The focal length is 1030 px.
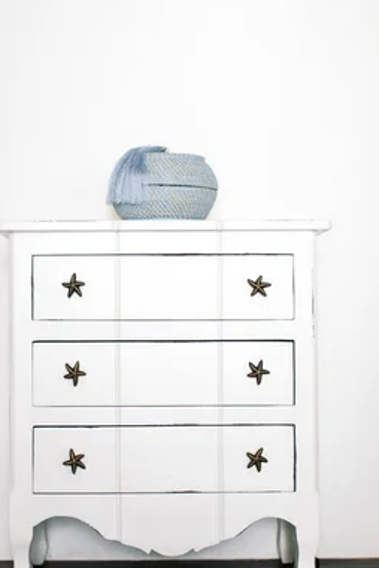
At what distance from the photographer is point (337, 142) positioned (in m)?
3.11

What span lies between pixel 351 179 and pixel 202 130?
18.6 inches

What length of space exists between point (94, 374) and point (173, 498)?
37 centimetres

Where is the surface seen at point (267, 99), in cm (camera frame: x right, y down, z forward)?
(24, -56, 311)

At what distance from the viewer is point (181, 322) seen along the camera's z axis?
8.54 ft

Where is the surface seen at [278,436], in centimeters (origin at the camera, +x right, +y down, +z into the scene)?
(22, 38, 260)

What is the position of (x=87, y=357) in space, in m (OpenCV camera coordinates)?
(-0.26, 0.18, 2.60)

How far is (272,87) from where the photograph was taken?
311 cm

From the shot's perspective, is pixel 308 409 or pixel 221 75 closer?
pixel 308 409

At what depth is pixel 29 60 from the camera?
3112mm

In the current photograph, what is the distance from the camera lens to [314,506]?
261 cm

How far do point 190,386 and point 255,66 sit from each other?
1.07m

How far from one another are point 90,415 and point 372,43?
1422mm

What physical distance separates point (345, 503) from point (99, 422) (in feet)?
2.94

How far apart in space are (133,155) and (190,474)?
0.84 m

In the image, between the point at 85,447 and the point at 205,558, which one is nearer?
the point at 85,447

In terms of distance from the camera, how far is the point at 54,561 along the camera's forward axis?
3.06 meters

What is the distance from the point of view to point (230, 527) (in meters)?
2.59

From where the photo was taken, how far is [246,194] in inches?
122

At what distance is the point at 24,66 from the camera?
3.11 metres

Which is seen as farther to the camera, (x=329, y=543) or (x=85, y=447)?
(x=329, y=543)
